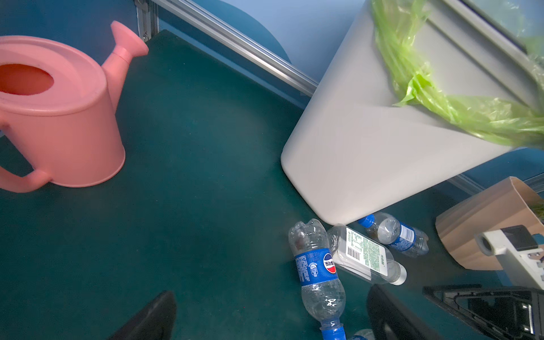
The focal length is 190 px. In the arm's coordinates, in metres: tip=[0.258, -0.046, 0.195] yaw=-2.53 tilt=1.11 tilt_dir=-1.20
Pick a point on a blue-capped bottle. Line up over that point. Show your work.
Blue-capped bottle: at (323, 294)
Going straight down, the gripper lands at: (203, 315)
Error right in the image ≈ 0.146 m
Error up in the image ≈ 0.020 m
Image right, in the arm's axes = (cos(yaw), sin(yaw)) = (cos(-2.53), sin(-2.53)) = (-0.819, -0.574)
Image up, in the arm's axes = (-sin(yaw), cos(yaw)) = (0.574, -0.819)
Move = error right × image right + error up × image up = 0.146 × (-0.819, -0.574) + 0.020 × (0.574, -0.819) = (-0.108, -0.100) m
Goal = tip + move = (0.258, -0.046) + (-0.108, -0.100) = (0.150, -0.146) m
Distance to move = √((-0.108)² + (-0.100)²) = 0.147 m
Lined up before the move (within 0.02 m)? 0.147 ≥ 0.02, so no
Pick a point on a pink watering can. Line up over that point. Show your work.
Pink watering can: at (59, 93)
Going straight down, the gripper lands at: (203, 315)
Error right in the image ≈ -0.168 m
Error up in the image ≈ 0.149 m
Image right, in the arm's axes = (cos(yaw), sin(yaw)) = (cos(-2.53), sin(-2.53)) = (-0.819, -0.574)
Image up, in the arm's axes = (-sin(yaw), cos(yaw)) = (0.574, -0.819)
Move = error right × image right + error up × image up = -0.168 × (-0.819, -0.574) + 0.149 × (0.574, -0.819) = (0.223, -0.026) m
Goal = tip + move = (0.258, -0.046) + (0.223, -0.026) = (0.481, -0.072) m
Distance to move = √(0.223² + (-0.026)²) = 0.225 m
Lined up before the move (within 0.02 m)? 0.225 ≥ 0.02, so no
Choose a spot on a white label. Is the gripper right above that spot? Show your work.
White label: at (363, 249)
Going straight down, the gripper lands at: (203, 315)
Error right in the image ≈ 0.255 m
Error up in the image ≈ 0.091 m
Image right, in the arm's axes = (cos(yaw), sin(yaw)) = (cos(-2.53), sin(-2.53)) = (-0.819, -0.574)
Image up, in the arm's axes = (-sin(yaw), cos(yaw)) = (0.574, -0.819)
Move = error right × image right + error up × image up = 0.255 × (-0.819, -0.574) + 0.091 × (0.574, -0.819) = (-0.157, -0.221) m
Goal = tip + move = (0.258, -0.046) + (-0.157, -0.221) = (0.101, -0.267) m
Distance to move = √((-0.157)² + (-0.221)²) = 0.271 m
Lined up (within 0.02 m)? 0.271 ≥ 0.02, so no
